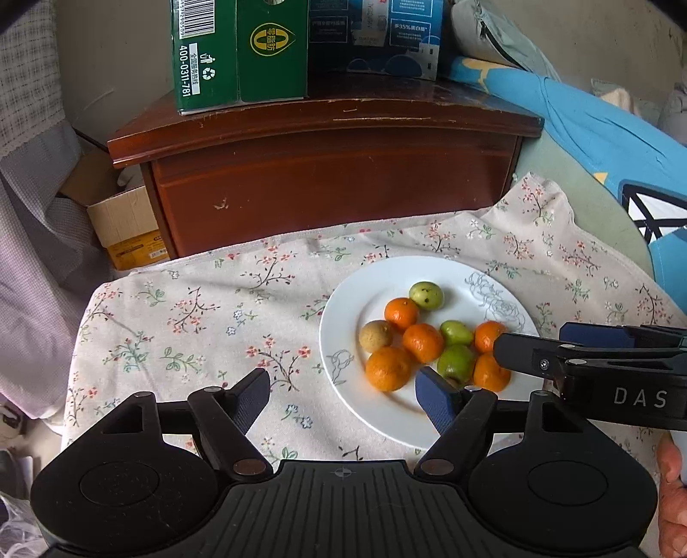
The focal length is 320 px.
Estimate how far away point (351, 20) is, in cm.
36.6
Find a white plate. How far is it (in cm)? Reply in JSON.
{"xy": [475, 299], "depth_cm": 30.4}
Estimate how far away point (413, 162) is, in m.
0.328
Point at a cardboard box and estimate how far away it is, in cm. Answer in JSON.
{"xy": [237, 51], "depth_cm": 18.9}
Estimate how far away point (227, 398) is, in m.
0.103
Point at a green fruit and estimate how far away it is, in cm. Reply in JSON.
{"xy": [425, 293], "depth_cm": 28.7}
